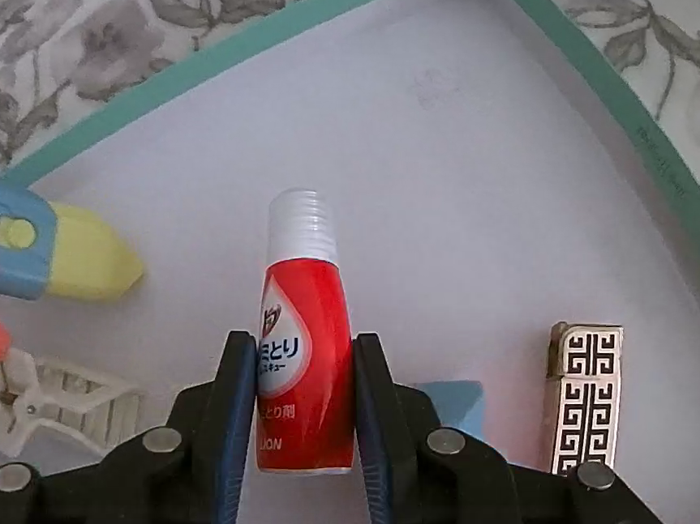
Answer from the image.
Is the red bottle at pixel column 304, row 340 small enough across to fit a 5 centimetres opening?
Yes.
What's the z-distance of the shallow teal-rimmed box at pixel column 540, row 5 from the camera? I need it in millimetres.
158 millimetres.
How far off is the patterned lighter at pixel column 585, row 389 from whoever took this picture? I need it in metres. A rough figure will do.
0.12 metres.
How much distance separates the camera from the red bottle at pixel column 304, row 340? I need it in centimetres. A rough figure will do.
11 centimetres.
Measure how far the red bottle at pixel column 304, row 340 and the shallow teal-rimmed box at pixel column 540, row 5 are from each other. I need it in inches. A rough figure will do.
6 inches.
